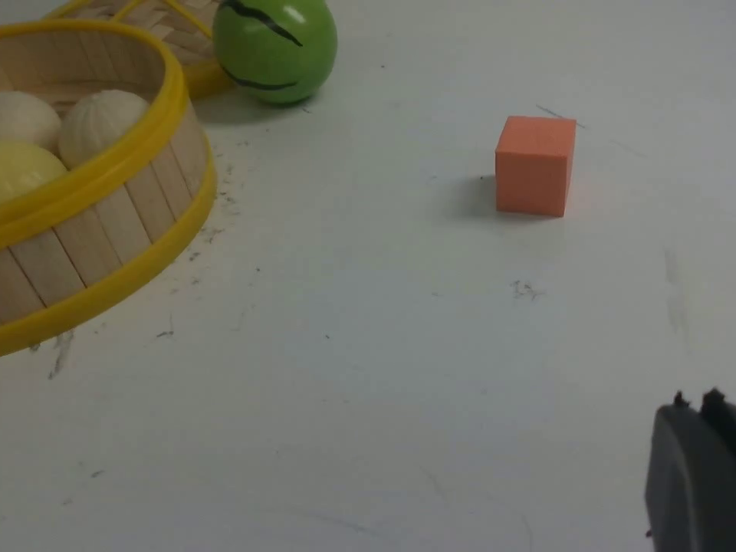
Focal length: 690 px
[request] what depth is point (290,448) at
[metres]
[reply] Roughly 0.267 metres
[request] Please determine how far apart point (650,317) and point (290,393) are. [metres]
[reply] Roughly 0.154 metres
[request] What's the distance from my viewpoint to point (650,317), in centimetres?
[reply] Roughly 28.6 centimetres
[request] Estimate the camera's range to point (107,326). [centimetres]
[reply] Roughly 33.1 centimetres
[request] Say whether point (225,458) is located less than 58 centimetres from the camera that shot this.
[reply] Yes
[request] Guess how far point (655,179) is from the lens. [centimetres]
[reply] Roughly 35.2 centimetres
